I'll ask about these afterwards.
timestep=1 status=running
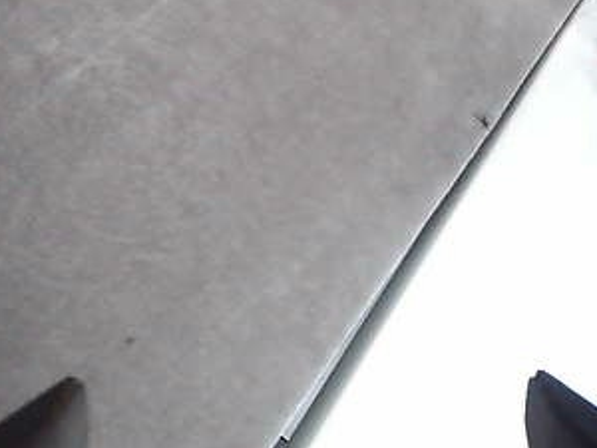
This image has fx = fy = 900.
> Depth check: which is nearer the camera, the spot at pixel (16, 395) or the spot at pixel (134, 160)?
The spot at pixel (16, 395)
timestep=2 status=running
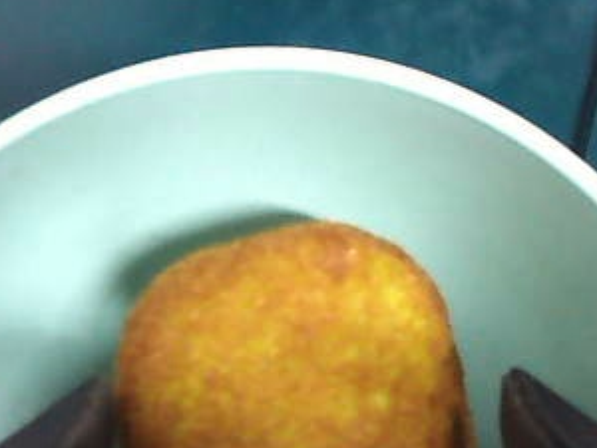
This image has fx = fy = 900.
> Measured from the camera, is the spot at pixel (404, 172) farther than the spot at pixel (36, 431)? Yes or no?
Yes
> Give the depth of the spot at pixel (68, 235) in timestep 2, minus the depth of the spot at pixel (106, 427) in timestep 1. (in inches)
-6.4 in
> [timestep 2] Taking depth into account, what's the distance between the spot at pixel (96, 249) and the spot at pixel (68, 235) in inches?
0.3 in
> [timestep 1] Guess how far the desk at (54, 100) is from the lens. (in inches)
12.9 in
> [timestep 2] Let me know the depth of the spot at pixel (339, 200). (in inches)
5.6 in
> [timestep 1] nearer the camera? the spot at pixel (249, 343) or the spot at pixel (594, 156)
The spot at pixel (249, 343)
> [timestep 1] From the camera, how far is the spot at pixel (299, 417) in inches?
13.3 in
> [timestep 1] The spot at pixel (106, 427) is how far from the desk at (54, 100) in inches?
4.6 in
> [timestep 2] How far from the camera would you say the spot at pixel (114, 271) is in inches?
5.9 in
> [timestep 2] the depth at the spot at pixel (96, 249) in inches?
5.7 in
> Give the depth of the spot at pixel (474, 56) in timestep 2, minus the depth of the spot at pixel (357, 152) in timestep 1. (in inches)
-8.0 in
